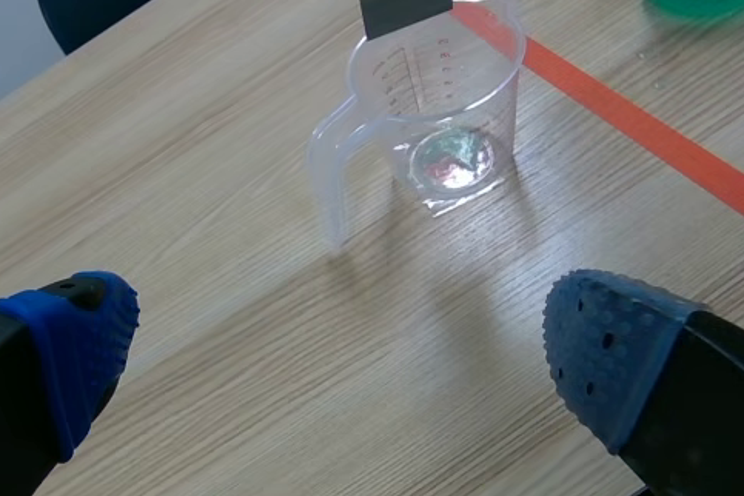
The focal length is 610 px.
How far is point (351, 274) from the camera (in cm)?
36.9
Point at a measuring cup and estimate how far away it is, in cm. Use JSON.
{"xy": [433, 85], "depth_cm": 37.8}
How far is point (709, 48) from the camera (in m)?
0.362
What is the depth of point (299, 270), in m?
0.384
